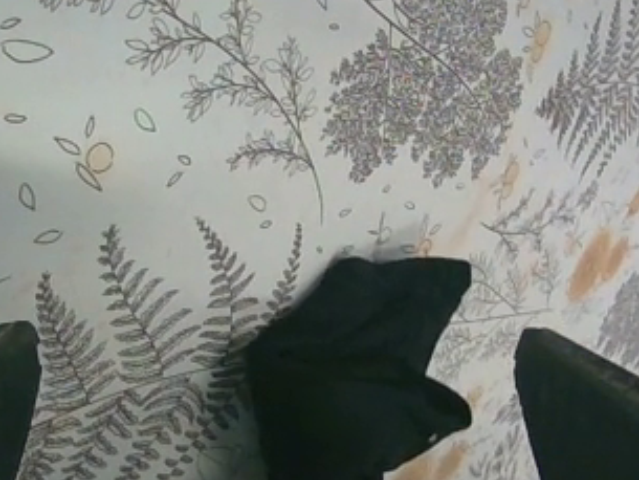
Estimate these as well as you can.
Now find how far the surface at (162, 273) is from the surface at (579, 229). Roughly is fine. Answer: 287 millimeters
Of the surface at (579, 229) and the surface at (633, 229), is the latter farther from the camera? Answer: yes
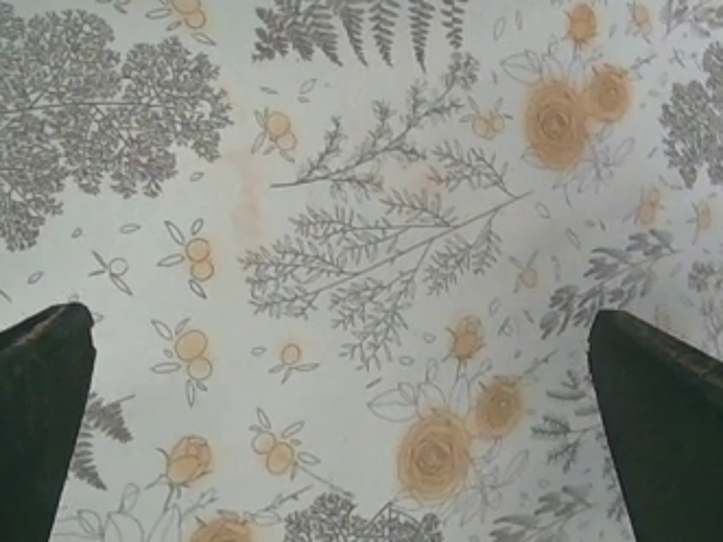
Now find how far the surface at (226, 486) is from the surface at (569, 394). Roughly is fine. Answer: 184 millimeters
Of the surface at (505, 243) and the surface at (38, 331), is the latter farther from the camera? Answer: no
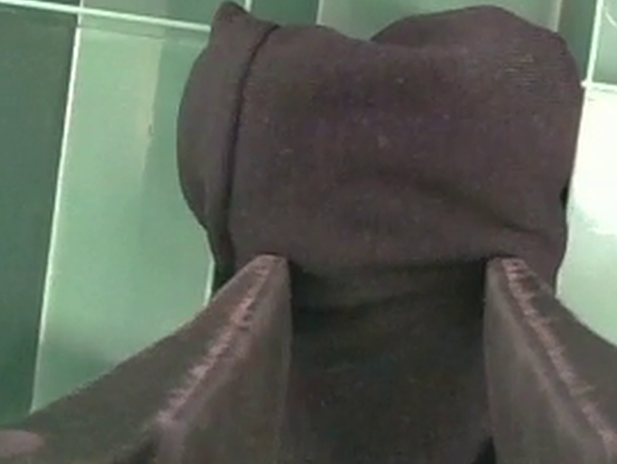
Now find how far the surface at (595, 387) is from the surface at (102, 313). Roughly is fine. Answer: 171 millimeters
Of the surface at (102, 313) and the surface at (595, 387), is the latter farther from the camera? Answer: no
